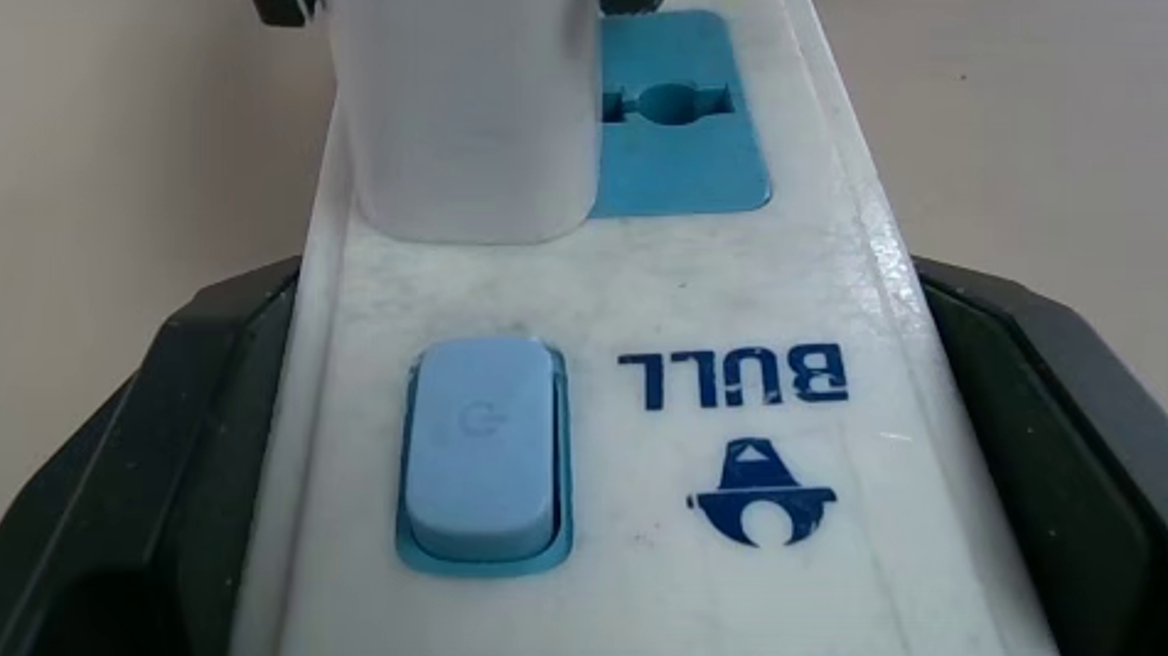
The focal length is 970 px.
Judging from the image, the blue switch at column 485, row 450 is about 0.018 m long.
